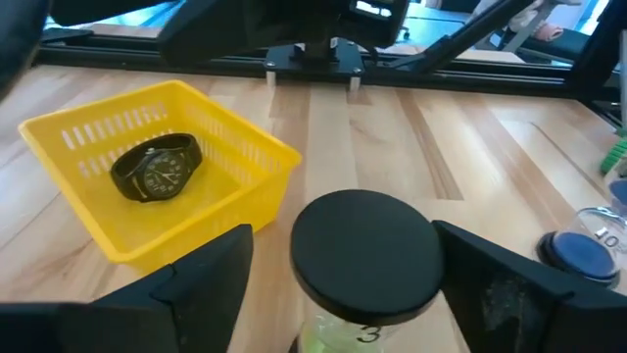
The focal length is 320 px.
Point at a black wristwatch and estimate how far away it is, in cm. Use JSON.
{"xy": [158, 167], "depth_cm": 22.2}
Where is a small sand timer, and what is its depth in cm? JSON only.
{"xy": [364, 257], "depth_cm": 8.7}
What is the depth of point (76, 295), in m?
0.177
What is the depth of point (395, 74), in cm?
41.4
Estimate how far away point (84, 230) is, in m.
0.212
